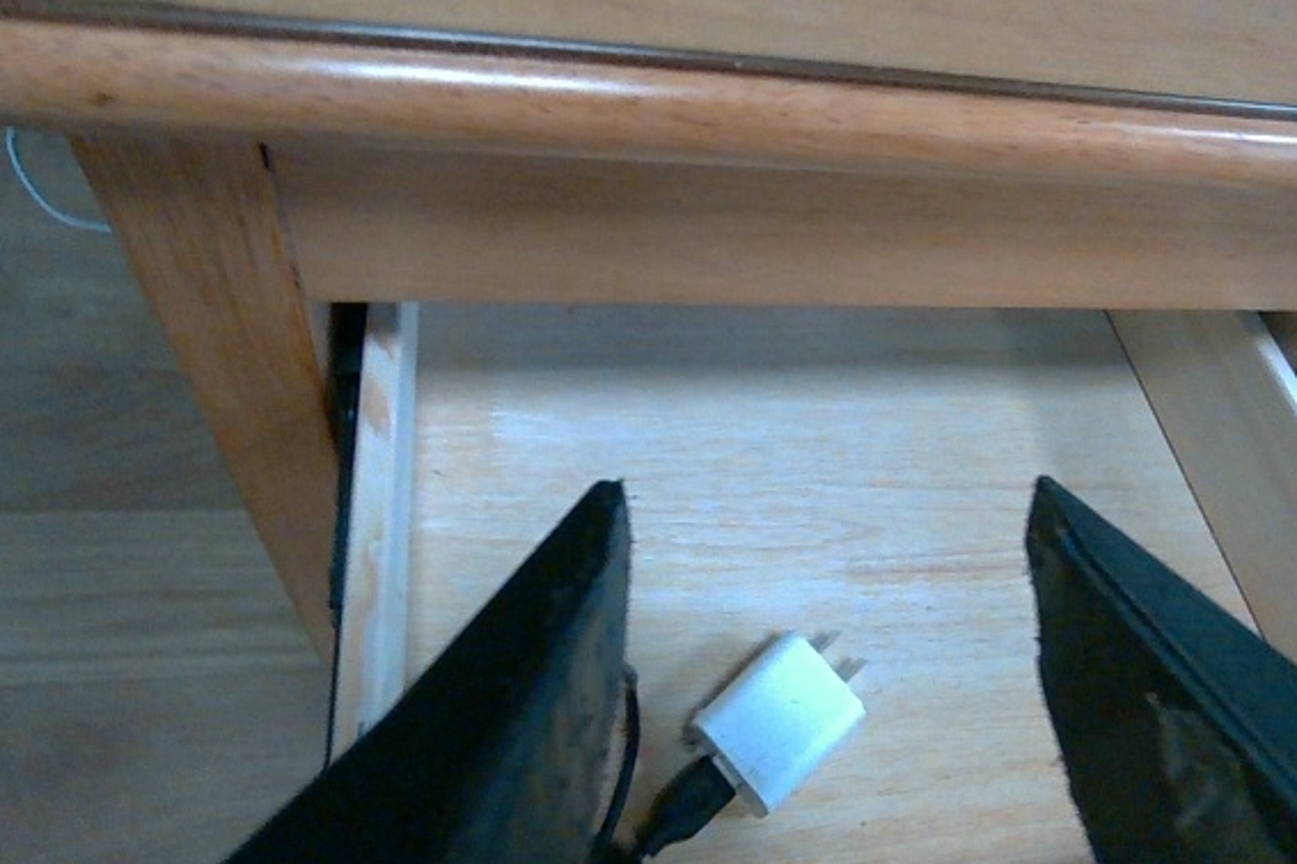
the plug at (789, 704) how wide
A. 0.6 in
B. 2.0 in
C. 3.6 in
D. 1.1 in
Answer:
B. 2.0 in
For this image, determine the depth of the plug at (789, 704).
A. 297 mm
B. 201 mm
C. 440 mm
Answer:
A. 297 mm
